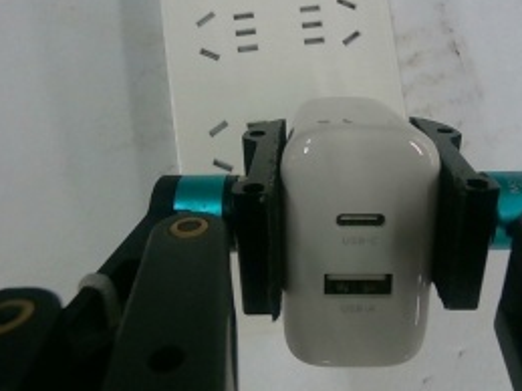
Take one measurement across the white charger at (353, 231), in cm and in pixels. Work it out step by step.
True size ≈ 3.2 cm
Opposite edges: (287, 231), (432, 231)
Size in pixels = 432 - 287 = 145 px
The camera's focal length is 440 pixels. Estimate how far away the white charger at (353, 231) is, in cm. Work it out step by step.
Depth = focal length × true size / size in pixels = 440 × 3.2 / 145 = 9.7 cm
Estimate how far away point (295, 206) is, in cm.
9.5
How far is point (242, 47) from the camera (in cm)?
16.2
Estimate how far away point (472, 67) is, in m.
0.196
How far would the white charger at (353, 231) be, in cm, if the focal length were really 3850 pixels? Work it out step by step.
Depth = focal length × true size / size in pixels = 3850 × 3.2 / 145 = 85.0 cm
